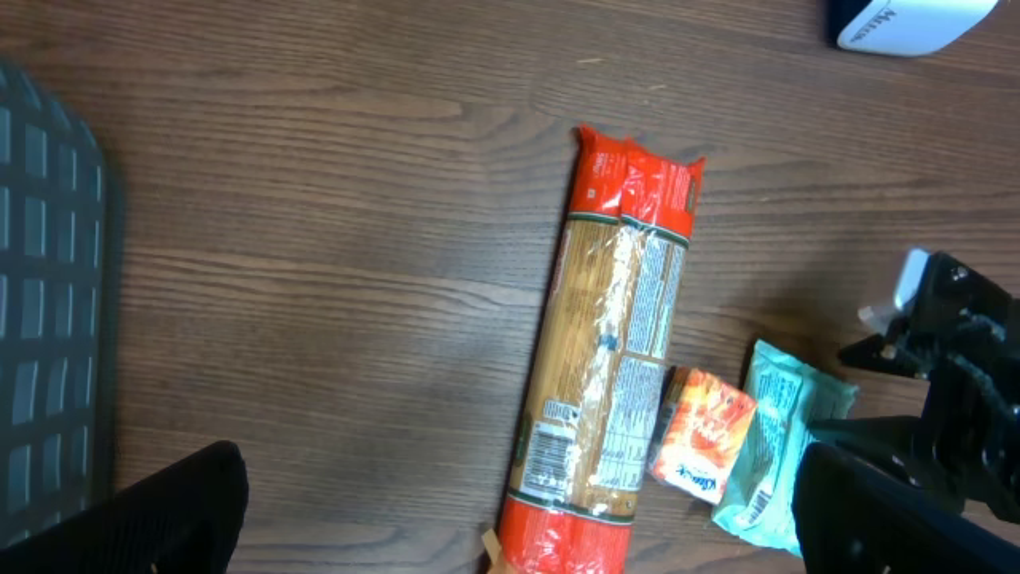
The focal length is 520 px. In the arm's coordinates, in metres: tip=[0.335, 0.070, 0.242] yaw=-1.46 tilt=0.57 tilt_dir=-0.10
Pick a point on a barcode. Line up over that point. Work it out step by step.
Barcode: pixel (547, 464)
Spot straight below the gripper: (459, 377)
Offset right in the picture: about 0.054 m
Offset up in the picture: about -0.050 m
Picture right, in the arm's axes = (cos(yaw), sin(yaw)) = (cos(-1.46), sin(-1.46)) = (0.111, -0.994)
Picture up, in the arm's axes = (-sin(yaw), cos(yaw)) = (0.994, 0.111)
Move = offset right * picture right + offset up * picture up = 0.054 * (0.111, -0.994) + (-0.050) * (0.994, 0.111) = (-0.044, -0.059) m
Target = tip + move = (0.335, 0.070) + (-0.044, -0.059) = (0.291, 0.011) m
Length of the move = sqrt((-0.044)^2 + (-0.059)^2) = 0.074 m
Lined up to begin with (within 0.02 m)? 0.074 >= 0.02, so no
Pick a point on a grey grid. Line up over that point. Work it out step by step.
Grey grid: pixel (51, 158)
Spot straight below the gripper: (459, 377)
Offset right in the picture: about -0.205 m
Offset up in the picture: about 0.110 m
Picture right, in the arm's axes = (cos(yaw), sin(yaw)) = (cos(-1.46), sin(-1.46)) = (0.111, -0.994)
Picture up, in the arm's axes = (-sin(yaw), cos(yaw)) = (0.994, 0.111)
Move = offset right * picture right + offset up * picture up = -0.205 * (0.111, -0.994) + 0.110 * (0.994, 0.111) = (0.087, 0.216) m
Target = tip + move = (0.335, 0.070) + (0.087, 0.216) = (0.422, 0.286) m
Length of the move = sqrt(0.087^2 + 0.216^2) = 0.233 m
Lined up to begin with (within 0.02 m)? 0.233 >= 0.02, so no
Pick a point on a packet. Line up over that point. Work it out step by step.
Packet: pixel (802, 396)
Spot straight below the gripper: (459, 377)
Offset right in the picture: about 0.231 m
Offset up in the picture: about -0.011 m
Picture right, in the arm's axes = (cos(yaw), sin(yaw)) = (cos(-1.46), sin(-1.46)) = (0.111, -0.994)
Picture up, in the arm's axes = (-sin(yaw), cos(yaw)) = (0.994, 0.111)
Move = offset right * picture right + offset up * picture up = 0.231 * (0.111, -0.994) + (-0.011) * (0.994, 0.111) = (0.015, -0.231) m
Target = tip + move = (0.335, 0.070) + (0.015, -0.231) = (0.350, -0.161) m
Length of the move = sqrt(0.015^2 + (-0.231)^2) = 0.231 m
Lined up to begin with (within 0.02 m)? 0.231 >= 0.02, so no
